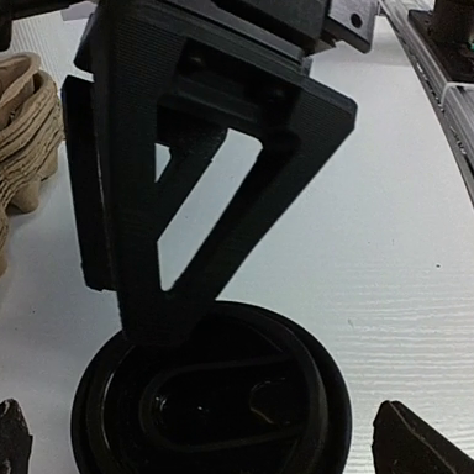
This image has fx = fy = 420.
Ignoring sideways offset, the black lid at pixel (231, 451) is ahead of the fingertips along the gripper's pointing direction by 0.3 inches.
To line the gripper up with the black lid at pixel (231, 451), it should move 0.3 inches right and 0.8 inches down.
